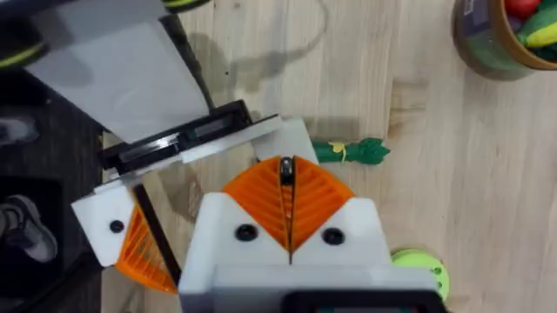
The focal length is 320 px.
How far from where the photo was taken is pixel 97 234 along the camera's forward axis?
225mm

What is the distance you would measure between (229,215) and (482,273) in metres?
0.43

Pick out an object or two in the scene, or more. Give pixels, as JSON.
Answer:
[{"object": "small black screw", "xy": [286, 170]}]

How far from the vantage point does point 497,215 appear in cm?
42.2

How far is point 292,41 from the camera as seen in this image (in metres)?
0.39

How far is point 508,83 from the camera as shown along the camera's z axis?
1.334 feet

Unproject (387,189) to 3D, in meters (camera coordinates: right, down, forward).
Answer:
(0.136, 0.048, 0.414)

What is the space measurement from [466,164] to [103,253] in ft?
1.37

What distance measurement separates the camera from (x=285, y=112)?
1.318 ft

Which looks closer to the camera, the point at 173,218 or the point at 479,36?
the point at 479,36

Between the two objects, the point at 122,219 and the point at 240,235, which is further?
the point at 122,219

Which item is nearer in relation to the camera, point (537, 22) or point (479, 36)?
point (537, 22)

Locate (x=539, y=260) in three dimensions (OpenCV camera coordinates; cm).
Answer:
(34.7, 14.7, 43.0)

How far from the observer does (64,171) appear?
128.7cm

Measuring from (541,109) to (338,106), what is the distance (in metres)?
0.26

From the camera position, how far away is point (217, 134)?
0.688 feet

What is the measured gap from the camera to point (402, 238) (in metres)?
0.42

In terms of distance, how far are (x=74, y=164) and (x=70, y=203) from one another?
0.521 feet
